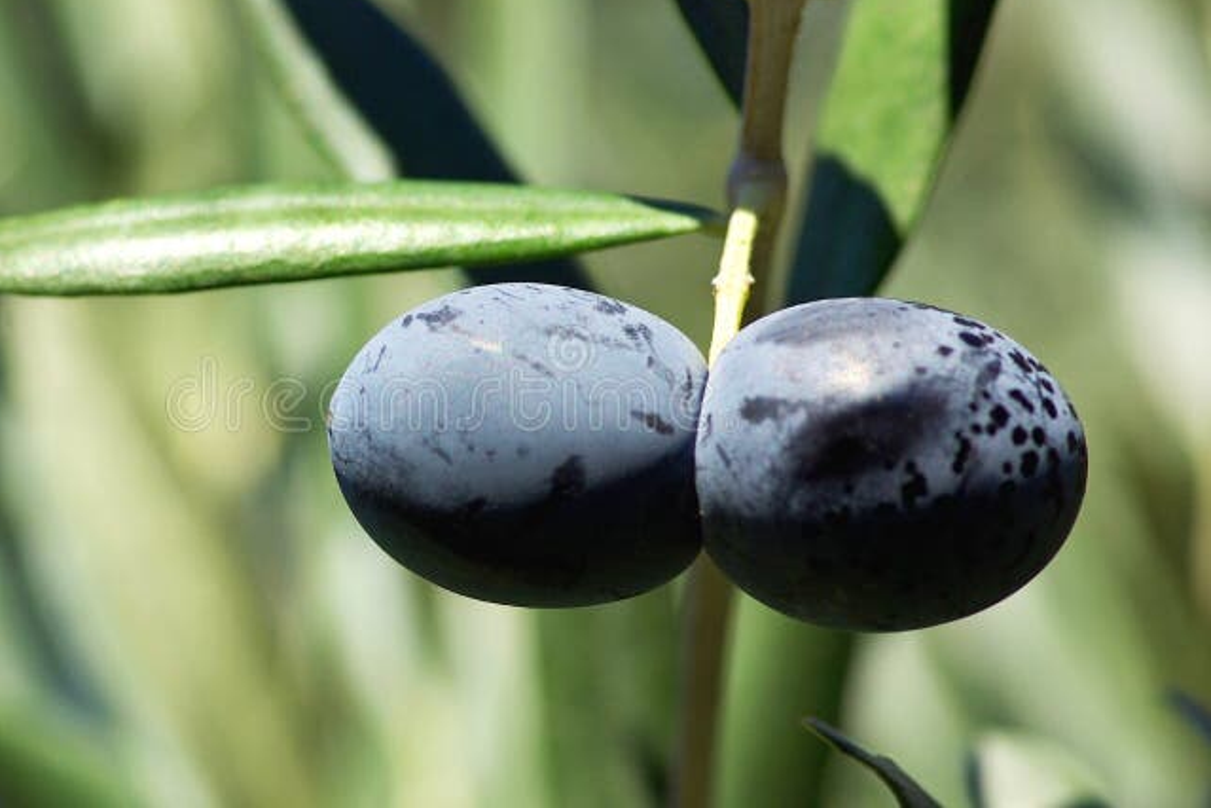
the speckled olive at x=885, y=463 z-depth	0.146 meters.
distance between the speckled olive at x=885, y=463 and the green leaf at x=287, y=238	0.041 meters.
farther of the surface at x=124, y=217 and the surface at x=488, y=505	The surface at x=124, y=217.
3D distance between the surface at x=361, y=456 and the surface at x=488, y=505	0.008 meters.
